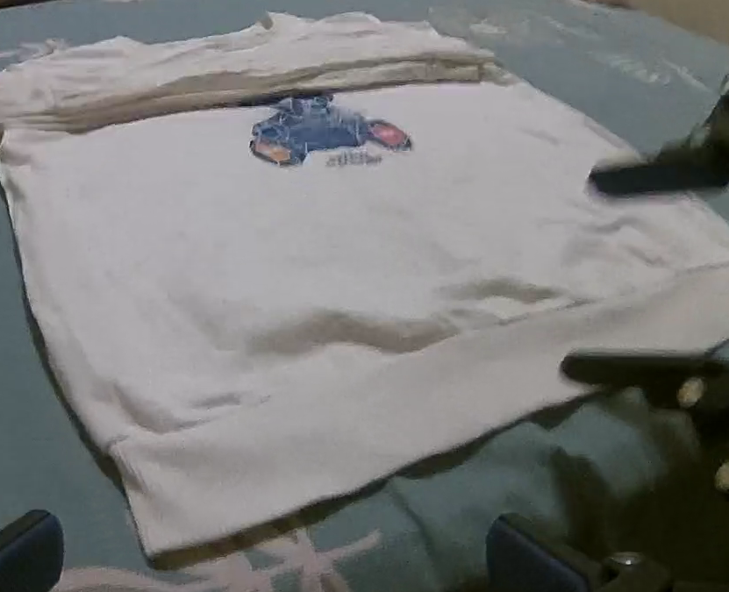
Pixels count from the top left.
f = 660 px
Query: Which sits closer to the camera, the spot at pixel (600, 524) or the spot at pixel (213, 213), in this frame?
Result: the spot at pixel (600, 524)
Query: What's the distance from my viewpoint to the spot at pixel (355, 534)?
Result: 182 mm
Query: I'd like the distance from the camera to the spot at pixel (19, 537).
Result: 109 mm
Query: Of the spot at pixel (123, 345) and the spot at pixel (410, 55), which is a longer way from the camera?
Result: the spot at pixel (410, 55)
